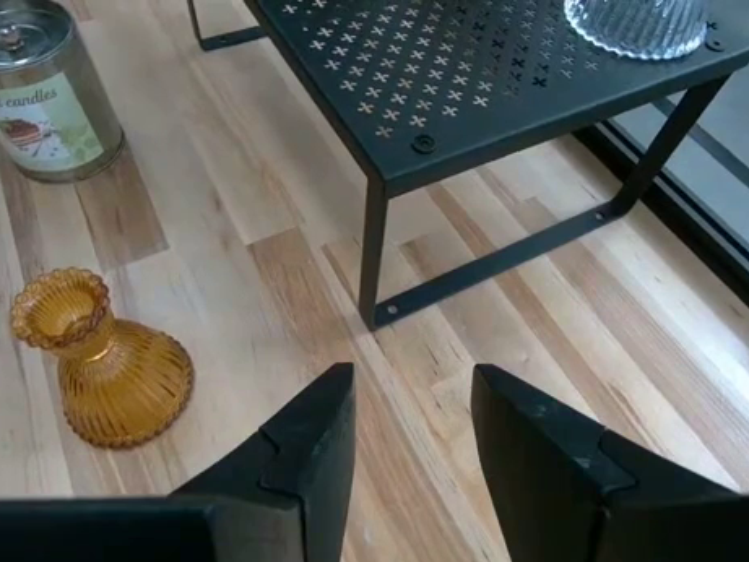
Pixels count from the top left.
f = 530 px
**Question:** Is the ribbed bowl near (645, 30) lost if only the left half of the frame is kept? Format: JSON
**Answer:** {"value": "yes"}

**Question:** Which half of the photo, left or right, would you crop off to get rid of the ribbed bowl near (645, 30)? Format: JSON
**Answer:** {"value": "right"}

